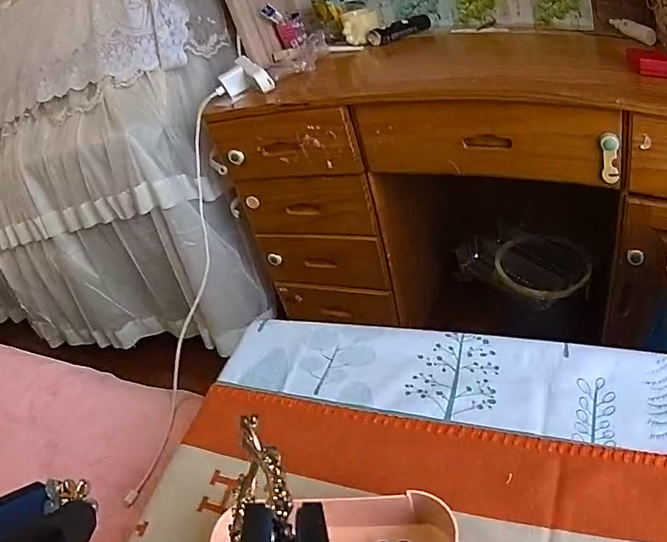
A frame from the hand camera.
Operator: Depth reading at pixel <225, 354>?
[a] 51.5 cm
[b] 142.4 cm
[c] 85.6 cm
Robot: b
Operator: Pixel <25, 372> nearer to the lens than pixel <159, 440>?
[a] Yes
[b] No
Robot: b
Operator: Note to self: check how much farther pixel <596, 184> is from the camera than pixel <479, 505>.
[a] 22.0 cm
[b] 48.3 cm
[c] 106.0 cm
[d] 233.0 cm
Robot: b
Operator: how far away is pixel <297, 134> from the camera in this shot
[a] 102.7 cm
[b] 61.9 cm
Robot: a
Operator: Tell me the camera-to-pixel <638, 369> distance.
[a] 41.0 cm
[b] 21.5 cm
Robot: a
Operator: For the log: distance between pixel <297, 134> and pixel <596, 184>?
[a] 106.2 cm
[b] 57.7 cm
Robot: b
